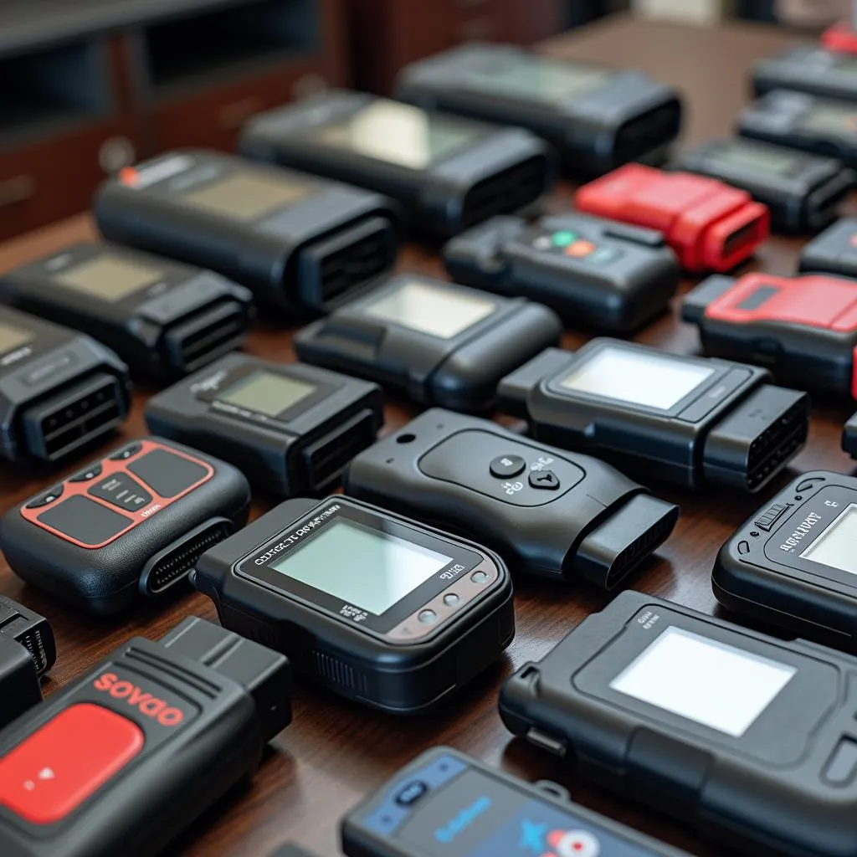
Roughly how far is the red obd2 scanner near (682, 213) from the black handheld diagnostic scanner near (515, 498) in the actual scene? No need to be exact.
Going straight from the red obd2 scanner near (682, 213) to the black handheld diagnostic scanner near (515, 498) covers 21 cm.
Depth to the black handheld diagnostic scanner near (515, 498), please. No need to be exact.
In camera coordinates, the black handheld diagnostic scanner near (515, 498) has a depth of 59 cm.
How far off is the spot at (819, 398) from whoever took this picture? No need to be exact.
The z-distance from the camera to the spot at (819, 398) is 68 cm.
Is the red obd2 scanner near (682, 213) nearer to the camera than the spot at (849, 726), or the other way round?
Looking at the spot at (849, 726) and the red obd2 scanner near (682, 213), what sits nearer the lens is the spot at (849, 726).
